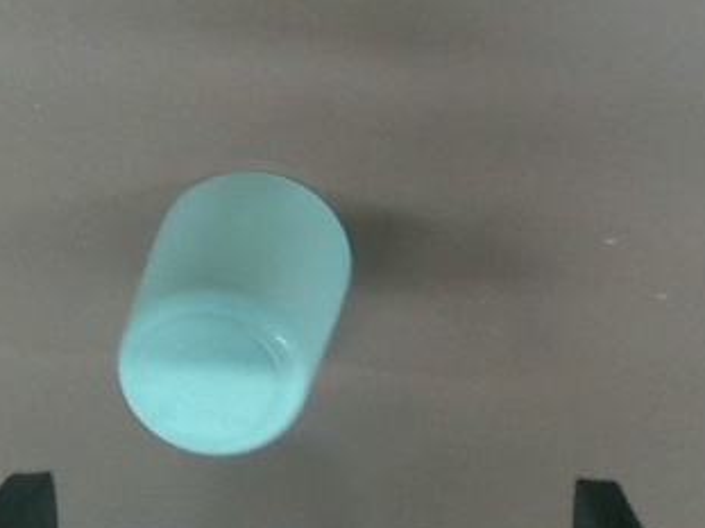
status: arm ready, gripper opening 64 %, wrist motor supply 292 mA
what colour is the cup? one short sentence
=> the cup is a pale mint or aqua colour.
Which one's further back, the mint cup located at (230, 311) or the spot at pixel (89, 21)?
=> the spot at pixel (89, 21)
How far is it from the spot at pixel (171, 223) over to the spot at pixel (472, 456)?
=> 6.3 in
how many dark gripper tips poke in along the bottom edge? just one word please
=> two
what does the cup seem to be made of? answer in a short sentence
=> it looks like it's made of plastic.
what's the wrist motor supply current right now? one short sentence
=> the wrist motor supply is at 292 mA.
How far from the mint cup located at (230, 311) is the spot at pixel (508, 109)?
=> Roughly 5.0 in.
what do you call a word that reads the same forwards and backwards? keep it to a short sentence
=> it's called a palindrome.
